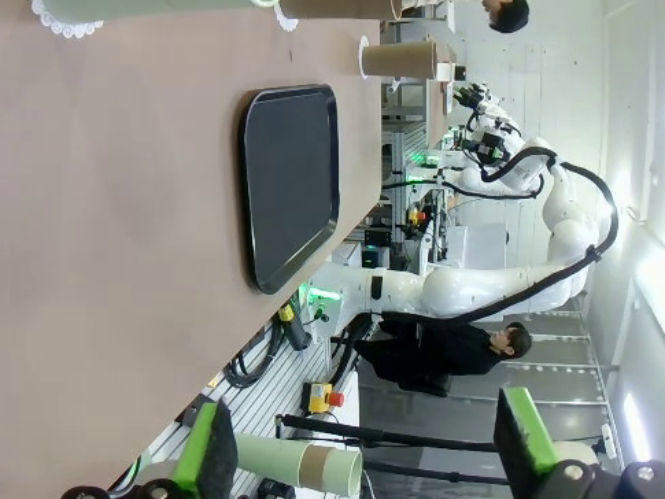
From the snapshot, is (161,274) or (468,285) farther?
(468,285)

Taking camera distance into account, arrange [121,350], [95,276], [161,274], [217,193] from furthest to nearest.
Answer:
[217,193] > [161,274] > [121,350] > [95,276]

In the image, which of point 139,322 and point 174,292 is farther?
point 174,292

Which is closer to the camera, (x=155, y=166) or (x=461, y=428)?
(x=155, y=166)

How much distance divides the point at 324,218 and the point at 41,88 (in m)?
0.613

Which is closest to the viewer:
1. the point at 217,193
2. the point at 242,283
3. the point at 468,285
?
the point at 217,193

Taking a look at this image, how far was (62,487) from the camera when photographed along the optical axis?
1.046ft

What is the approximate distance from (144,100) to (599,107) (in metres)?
5.410

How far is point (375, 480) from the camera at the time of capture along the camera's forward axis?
3.690 meters

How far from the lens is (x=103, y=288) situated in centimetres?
36.8

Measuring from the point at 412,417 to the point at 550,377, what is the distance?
1.424 m

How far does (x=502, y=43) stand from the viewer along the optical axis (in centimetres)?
479.8

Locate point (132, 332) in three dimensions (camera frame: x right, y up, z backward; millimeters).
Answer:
(-175, -74, -406)

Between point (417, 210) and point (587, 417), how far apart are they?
9.229 feet

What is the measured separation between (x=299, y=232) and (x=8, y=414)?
1.749 feet

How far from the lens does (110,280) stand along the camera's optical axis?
1.235 feet

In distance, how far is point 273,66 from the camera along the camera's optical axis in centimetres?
62.1

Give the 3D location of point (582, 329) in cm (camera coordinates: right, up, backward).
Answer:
(271.6, -90.9, -489.2)

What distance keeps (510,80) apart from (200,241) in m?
5.224

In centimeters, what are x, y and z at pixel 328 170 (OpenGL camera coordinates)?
(-0.7, 13.7, -85.5)

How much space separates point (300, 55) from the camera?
0.705m

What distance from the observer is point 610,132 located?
4.340 m

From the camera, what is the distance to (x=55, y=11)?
272 millimetres
